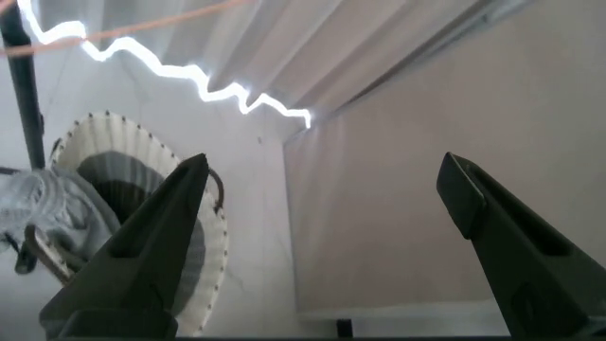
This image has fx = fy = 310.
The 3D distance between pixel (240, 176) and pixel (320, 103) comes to 57.8 centimeters.
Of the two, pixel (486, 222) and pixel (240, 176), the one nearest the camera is pixel (486, 222).
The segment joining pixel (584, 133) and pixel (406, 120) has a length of 48.6 centimeters.
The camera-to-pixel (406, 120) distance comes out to 108.9 centimeters.
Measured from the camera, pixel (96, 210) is 64.3 centimeters away.
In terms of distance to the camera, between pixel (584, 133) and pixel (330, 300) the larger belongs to pixel (330, 300).
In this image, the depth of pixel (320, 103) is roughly 159.8 centimeters.
